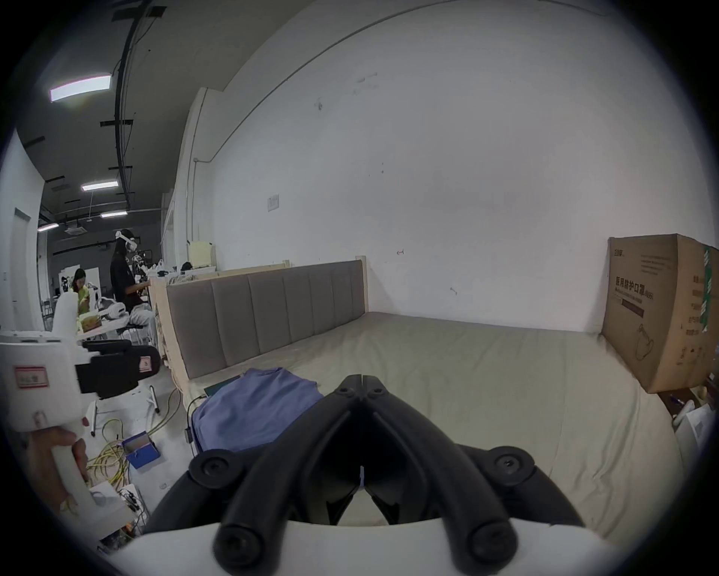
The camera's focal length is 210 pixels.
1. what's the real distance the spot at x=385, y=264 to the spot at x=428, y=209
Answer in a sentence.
As the crow flies, the spot at x=385, y=264 to the spot at x=428, y=209 is 1.5 feet.
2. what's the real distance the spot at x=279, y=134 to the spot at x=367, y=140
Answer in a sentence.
As the crow flies, the spot at x=279, y=134 to the spot at x=367, y=140 is 4.0 feet.
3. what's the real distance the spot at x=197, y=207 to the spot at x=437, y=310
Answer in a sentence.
As the crow flies, the spot at x=197, y=207 to the spot at x=437, y=310 is 14.7 feet.
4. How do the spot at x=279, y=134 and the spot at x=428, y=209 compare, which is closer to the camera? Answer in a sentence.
Between the spot at x=279, y=134 and the spot at x=428, y=209, the one closer to the camera is the spot at x=428, y=209.
